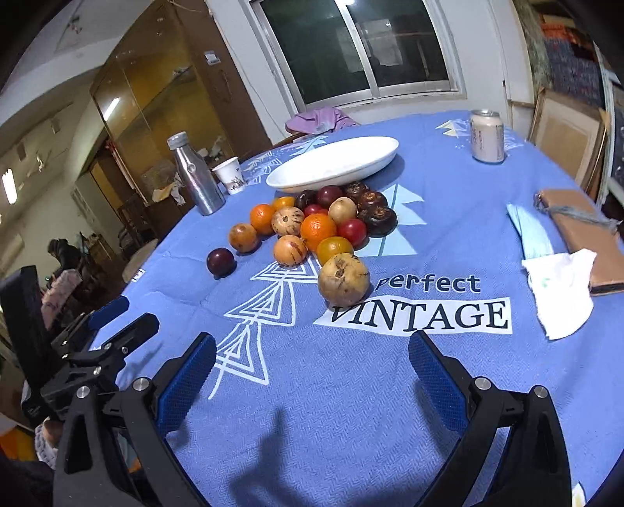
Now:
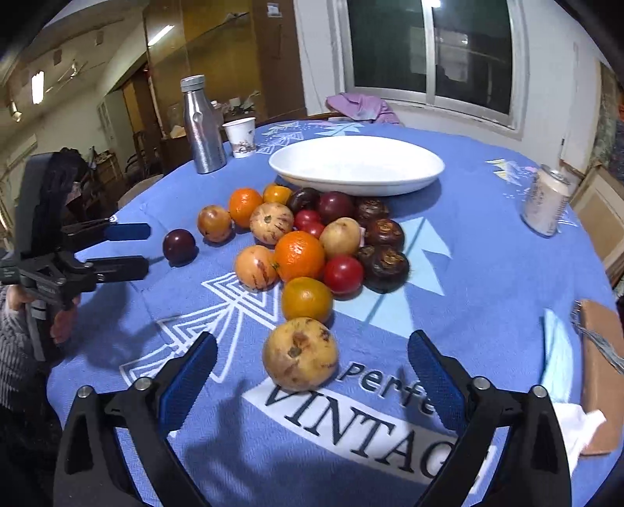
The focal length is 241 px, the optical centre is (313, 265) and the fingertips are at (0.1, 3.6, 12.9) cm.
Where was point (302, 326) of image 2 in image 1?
[339, 256]
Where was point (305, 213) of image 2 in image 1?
[310, 207]
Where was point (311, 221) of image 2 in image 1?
[316, 211]
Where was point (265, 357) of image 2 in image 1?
[322, 285]
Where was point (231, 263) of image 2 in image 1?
[269, 256]
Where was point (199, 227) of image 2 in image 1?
[232, 243]
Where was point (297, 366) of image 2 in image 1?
[344, 281]
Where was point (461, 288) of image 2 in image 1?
[438, 215]
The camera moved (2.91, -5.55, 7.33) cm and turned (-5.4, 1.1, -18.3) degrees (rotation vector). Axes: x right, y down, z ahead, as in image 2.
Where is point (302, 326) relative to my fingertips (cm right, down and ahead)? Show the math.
Match in image 1: (339, 256)
Lens distortion: small
With the camera's turn undone = (339, 256) rotated by (5.4, -1.1, 18.3) degrees = (340, 241)
Parallax in y = 241 − 326 = -85 px
Pixels from centre = 241 − 265 = -24 px
Depth = (focal length × move down − pixels from centre × move ahead) / parallax = (241 × (-5.55) − (-24) × 7.33) / (-85) = (-1337.55 − (-175.92)) / (-85) = -1161.63 / (-85) = 13.7 cm
Right of the camera = (x − centre x) × depth / focal length = (302 − 313) × 13.7 / 241 = -0.6 cm
Down from the camera = (y − centre y) × depth / focal length = (326 − 265) × 13.7 / 241 = 3.5 cm
From the fingertips = (right, down, depth) − fingertips = (-0.6, 3.5, 13.7) − (0.1, 3.6, 12.9) = (-0.7, -0.1, 0.8) cm
Between the fingers? maybe
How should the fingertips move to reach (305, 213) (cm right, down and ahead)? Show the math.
Match in image 1: (310, 207)
Lens distortion: small
With the camera's turn undone = (310, 207) rotated by (5.4, -1.1, 18.3) degrees = (328, 184)
Parallax in y = 184 − 213 = -29 px
Pixels from centre = 184 − 265 = -81 px
Depth = (focal length × move down − pixels from centre × move ahead) / parallax = (241 × (-5.55) − (-81) × 7.33) / (-29) = (-1337.55 − (-593.73)) / (-29) = -743.82 / (-29) = 25.6 cm
Right of the camera ≈ -0.9 cm
Down from the camera ≈ -5.7 cm
From the fingertips = (right, down, depth) − fingertips = (-0.9, -5.7, 25.6) − (0.1, 3.6, 12.9) = (-1.0, -9.3, 12.7) cm
Between the fingers? no
